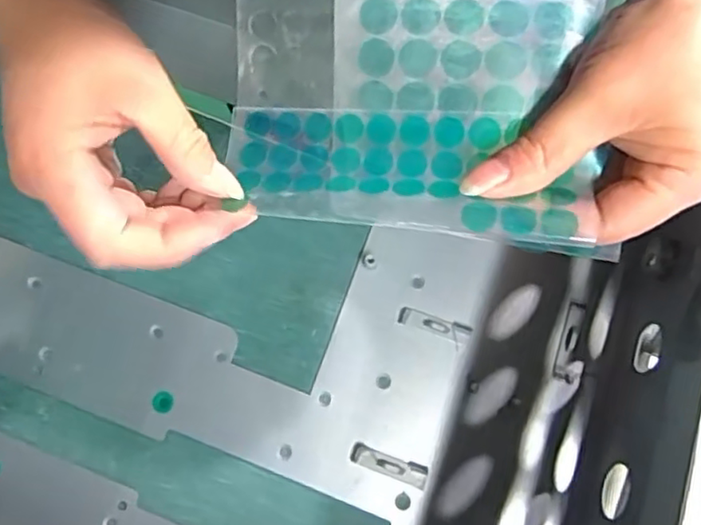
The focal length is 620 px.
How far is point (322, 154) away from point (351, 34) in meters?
0.048

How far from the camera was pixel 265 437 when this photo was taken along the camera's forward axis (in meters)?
0.349

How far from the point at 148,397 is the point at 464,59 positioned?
24.9 cm

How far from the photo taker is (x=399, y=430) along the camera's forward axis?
0.349 m

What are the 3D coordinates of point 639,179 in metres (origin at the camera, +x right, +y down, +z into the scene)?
(0.095, -0.028, 0.208)

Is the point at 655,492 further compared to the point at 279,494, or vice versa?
the point at 279,494

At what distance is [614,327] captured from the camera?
0.365 metres

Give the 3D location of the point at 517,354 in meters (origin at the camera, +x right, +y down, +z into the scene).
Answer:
(0.094, 0.051, 0.361)

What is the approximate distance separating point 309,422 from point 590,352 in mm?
163

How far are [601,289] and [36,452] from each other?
0.334 meters

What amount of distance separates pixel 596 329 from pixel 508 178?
0.607 ft

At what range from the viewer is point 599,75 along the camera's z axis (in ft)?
0.673

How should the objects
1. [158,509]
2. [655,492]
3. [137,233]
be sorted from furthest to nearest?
[158,509] → [655,492] → [137,233]

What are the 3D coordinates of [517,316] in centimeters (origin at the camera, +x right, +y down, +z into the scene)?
(9.6, 3.0, 36.5)

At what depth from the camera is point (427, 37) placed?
22.6 centimetres

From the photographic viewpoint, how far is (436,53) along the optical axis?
8.94 inches

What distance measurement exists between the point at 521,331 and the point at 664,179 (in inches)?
6.82

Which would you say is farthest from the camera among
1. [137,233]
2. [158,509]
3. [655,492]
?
[158,509]

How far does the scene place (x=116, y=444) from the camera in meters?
0.343

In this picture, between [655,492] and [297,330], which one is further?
[297,330]

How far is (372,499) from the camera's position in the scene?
1.126 feet

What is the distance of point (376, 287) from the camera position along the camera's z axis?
366mm
